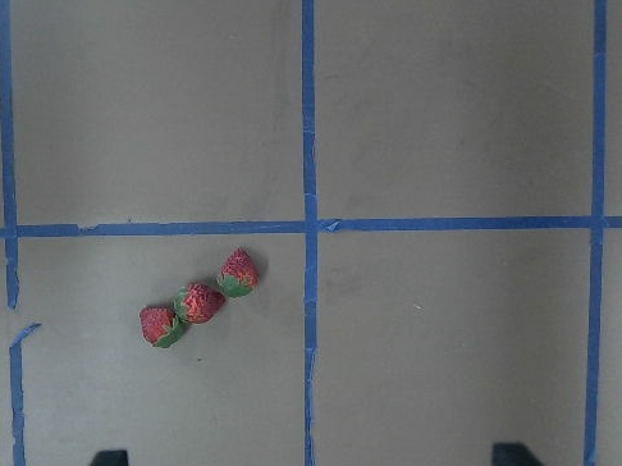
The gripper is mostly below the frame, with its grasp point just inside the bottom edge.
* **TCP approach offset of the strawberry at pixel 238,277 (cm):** 30.9
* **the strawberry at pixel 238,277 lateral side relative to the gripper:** left
